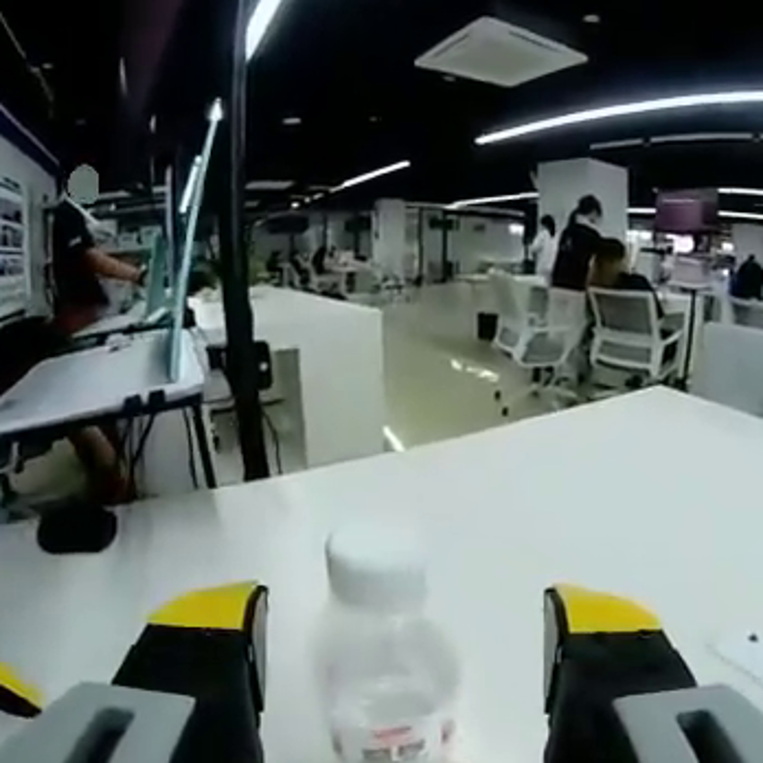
(1) What's the grasp width for the white cap at pixel x=376, y=573 (cm)? Reply in plain English.
Solution: I'd say 2.9 cm.
(2) How far into the scene is the white cap at pixel x=376, y=573, counting from the camera (cm)? Reply in plain English.
Solution: I'd estimate 12.8 cm.
